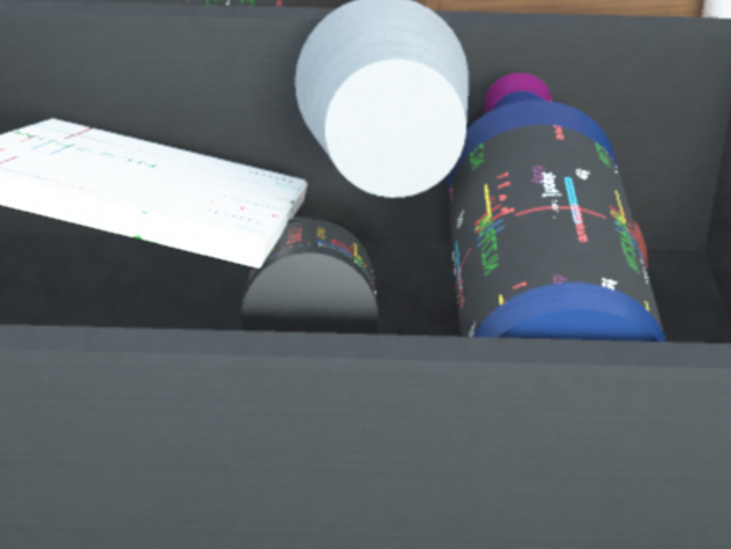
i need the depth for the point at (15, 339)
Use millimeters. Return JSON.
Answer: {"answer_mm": 485}
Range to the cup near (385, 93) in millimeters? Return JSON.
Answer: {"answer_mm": 582}
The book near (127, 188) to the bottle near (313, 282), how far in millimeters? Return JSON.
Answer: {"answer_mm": 76}
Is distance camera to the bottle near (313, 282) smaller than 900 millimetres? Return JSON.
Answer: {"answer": true}
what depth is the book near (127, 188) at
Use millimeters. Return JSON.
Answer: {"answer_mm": 556}
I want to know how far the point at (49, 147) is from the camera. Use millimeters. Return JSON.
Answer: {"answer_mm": 606}
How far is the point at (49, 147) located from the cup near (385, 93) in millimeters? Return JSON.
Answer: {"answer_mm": 135}
